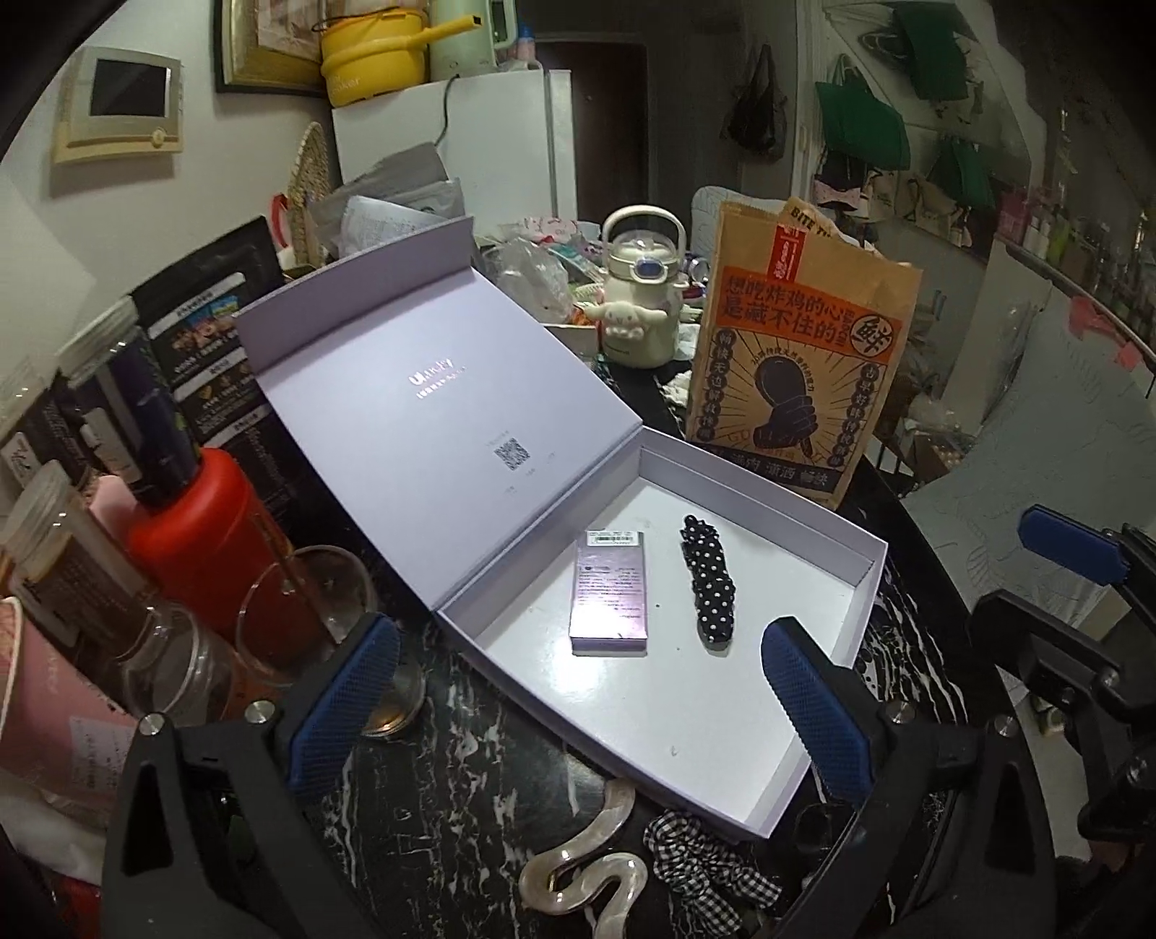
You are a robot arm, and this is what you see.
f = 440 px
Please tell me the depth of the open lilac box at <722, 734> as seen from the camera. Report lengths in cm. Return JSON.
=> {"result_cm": 23.4}
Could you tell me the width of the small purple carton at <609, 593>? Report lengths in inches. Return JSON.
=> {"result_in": 2.0}
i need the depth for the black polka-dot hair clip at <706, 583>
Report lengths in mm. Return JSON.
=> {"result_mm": 290}
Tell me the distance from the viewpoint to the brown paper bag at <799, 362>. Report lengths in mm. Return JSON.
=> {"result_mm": 282}
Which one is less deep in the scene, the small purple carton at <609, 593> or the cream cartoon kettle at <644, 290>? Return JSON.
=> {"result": "small purple carton"}
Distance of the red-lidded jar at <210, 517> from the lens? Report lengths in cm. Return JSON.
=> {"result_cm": 18.9}
